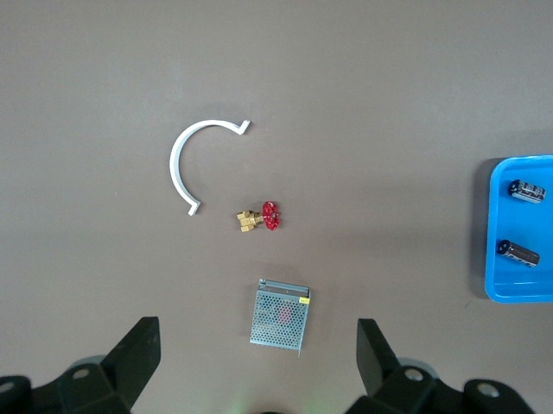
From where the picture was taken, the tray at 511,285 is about 62.2 centimeters away.
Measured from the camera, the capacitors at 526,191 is 56.5 centimeters away.
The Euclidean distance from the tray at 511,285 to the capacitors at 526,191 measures 18.2 centimeters.
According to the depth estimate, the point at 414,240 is 62.0 centimeters from the camera.
